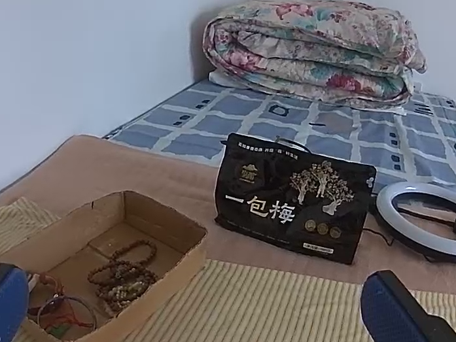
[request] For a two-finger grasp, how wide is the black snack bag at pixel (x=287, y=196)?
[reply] 15 centimeters
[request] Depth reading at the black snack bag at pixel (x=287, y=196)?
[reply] 59 centimeters
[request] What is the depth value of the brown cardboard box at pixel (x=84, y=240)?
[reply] 57 centimeters
